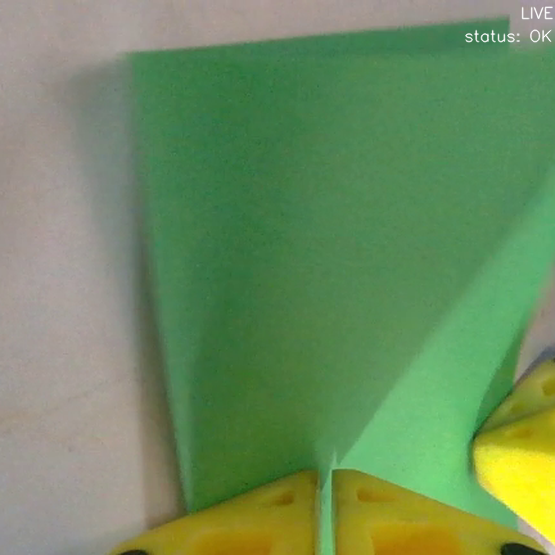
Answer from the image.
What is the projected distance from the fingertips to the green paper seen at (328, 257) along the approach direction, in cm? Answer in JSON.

{"answer_cm": 1.2}

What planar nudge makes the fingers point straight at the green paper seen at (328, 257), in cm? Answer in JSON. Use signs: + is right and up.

{"right_cm": 0.1, "up_cm": 4.2}

